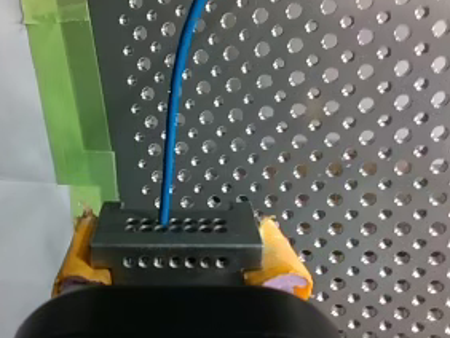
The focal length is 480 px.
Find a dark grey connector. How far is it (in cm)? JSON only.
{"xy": [176, 236], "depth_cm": 11.6}
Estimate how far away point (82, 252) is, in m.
0.121
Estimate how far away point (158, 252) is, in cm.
11.4
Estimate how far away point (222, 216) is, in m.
0.125
